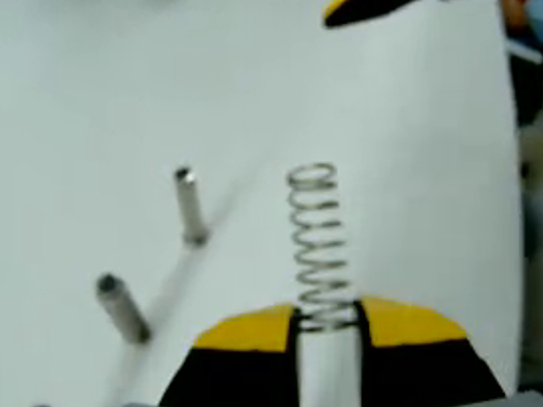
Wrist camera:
The spot at pixel 180,234 lies at roughly 11 in from the camera.
The Euclidean distance from the spot at pixel 164,172 to the spot at pixel 180,234 measures 2 in.
The estimated distance from the spot at pixel 206,256 to the spot at pixel 346,252 is 3 in.
In this photo, of the spot at pixel 164,172 and the spot at pixel 68,104, the one closer to the camera is the spot at pixel 164,172.
